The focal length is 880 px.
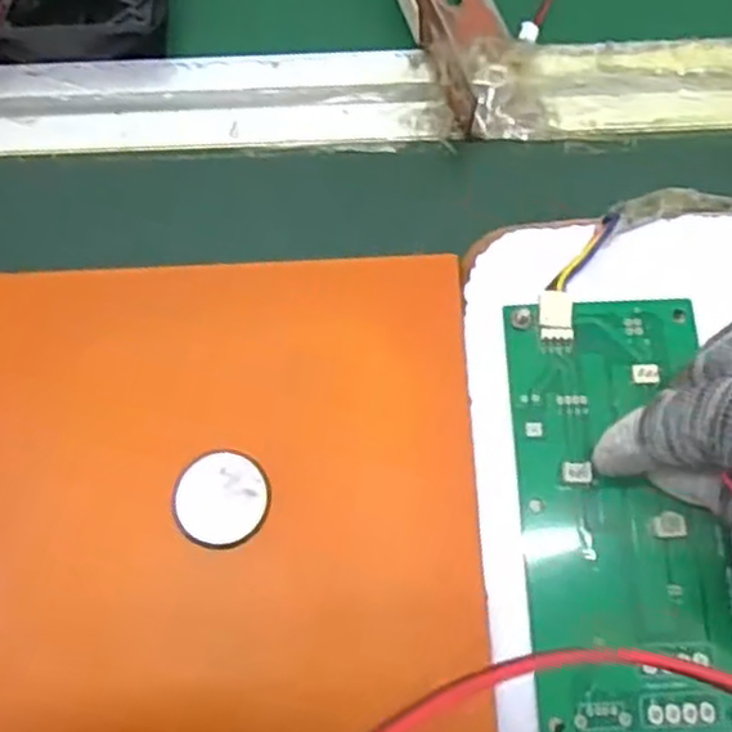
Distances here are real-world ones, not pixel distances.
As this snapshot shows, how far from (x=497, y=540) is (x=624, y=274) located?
0.331 ft

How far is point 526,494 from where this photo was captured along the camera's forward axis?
286mm

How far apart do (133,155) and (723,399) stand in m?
0.226

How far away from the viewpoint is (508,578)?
27.8cm

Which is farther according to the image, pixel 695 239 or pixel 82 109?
pixel 82 109

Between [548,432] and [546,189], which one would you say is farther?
[546,189]

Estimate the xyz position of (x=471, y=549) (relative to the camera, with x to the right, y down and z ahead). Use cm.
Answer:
(3.3, 5.7, 28.1)

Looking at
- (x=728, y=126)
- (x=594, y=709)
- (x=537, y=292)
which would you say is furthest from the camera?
(x=728, y=126)

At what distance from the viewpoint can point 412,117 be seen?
0.341 m

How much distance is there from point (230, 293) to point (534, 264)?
10.6cm

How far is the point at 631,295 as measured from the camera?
0.299 meters

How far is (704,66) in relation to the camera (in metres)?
0.347

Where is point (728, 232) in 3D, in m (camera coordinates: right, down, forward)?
(0.130, -0.048, 0.306)

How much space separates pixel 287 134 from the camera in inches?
13.54

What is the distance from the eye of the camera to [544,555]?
11.04 inches

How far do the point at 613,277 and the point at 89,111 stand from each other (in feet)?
0.702

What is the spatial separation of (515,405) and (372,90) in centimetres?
14.5

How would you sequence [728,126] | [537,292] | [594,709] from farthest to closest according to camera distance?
[728,126] → [537,292] → [594,709]

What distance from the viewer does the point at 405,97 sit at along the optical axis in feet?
1.134

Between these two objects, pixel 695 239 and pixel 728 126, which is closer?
pixel 695 239

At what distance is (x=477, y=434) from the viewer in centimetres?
29.1

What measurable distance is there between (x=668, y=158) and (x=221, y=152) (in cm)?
17.8

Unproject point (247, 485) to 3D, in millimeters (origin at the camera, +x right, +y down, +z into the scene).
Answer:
(-37, 37, 281)
